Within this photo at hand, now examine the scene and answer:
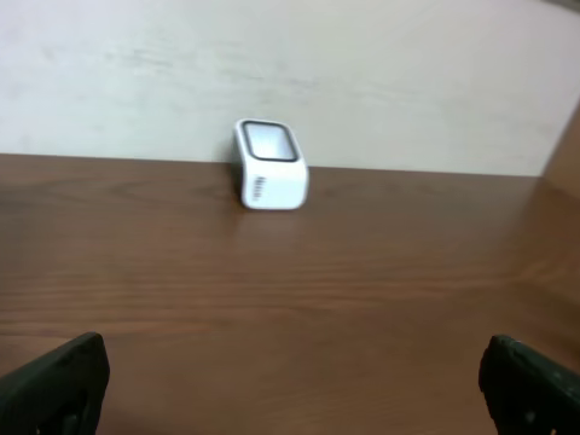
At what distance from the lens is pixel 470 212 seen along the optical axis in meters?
0.696

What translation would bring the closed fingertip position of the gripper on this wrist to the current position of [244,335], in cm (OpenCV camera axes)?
(-3.8, 6.6, 23.7)

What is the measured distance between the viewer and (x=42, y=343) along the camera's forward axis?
282 mm

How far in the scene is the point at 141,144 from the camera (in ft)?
1.866

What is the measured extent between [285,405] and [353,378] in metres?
0.064

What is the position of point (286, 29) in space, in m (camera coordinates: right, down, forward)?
(-0.004, -0.272, 0.567)

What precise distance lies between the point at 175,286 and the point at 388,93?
0.521 m

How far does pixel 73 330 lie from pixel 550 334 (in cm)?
47.6

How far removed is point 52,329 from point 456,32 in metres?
0.742

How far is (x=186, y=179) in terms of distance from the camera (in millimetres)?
560

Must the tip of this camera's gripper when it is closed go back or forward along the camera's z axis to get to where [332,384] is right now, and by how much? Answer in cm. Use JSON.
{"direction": "forward", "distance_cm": 21.2}

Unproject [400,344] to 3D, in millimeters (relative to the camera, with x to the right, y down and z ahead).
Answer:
(103, 119, 364)

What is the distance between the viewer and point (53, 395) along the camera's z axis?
76 mm

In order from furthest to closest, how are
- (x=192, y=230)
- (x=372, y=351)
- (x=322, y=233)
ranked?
1. (x=322, y=233)
2. (x=192, y=230)
3. (x=372, y=351)

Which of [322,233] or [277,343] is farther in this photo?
[322,233]

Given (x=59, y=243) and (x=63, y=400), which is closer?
(x=63, y=400)

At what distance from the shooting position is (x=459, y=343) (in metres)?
0.382

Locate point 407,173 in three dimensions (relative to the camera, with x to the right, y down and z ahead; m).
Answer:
(0.241, -0.090, 0.801)

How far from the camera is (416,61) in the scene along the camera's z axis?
2.254 feet

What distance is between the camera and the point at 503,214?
72.1 centimetres

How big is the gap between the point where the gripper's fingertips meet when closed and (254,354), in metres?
0.236

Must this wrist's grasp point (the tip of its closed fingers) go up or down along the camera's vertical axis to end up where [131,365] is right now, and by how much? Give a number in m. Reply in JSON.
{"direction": "down", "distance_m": 0.073}

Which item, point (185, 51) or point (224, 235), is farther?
point (185, 51)

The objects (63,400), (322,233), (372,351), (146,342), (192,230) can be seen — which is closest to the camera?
(63,400)

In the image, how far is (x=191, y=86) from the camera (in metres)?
0.554

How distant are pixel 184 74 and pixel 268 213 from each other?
0.226 metres

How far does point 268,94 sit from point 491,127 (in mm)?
532
